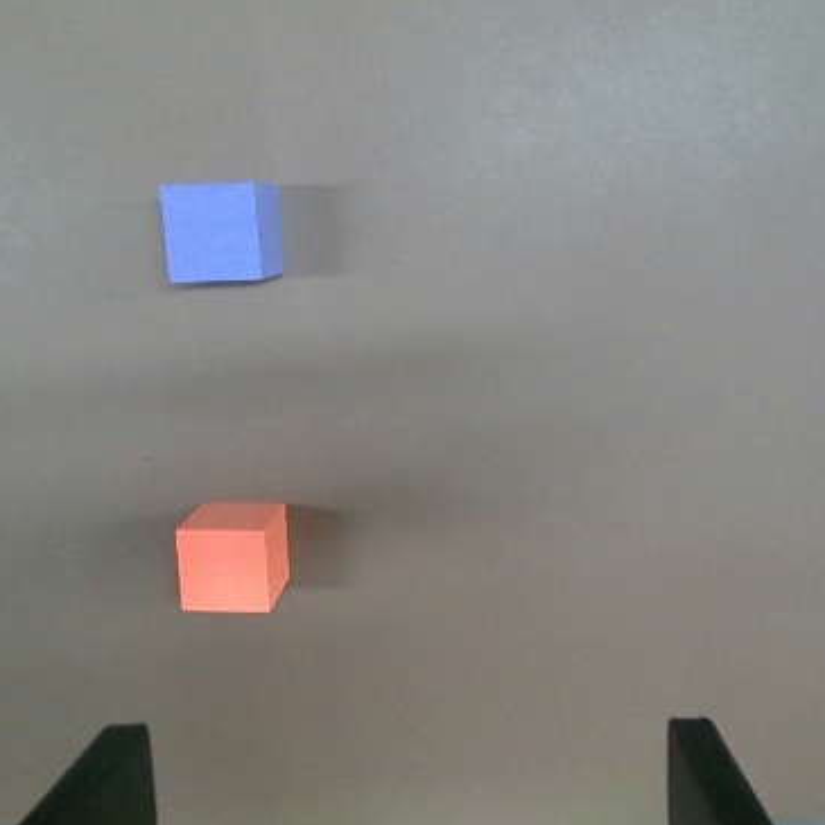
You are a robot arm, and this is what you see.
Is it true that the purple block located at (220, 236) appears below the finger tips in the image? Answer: No.
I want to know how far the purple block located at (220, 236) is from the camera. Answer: Around 54.2 cm.
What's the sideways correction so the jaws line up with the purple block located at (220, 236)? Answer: Left 14.0 cm.
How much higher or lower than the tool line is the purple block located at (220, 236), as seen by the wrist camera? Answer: Up 12.7 cm.
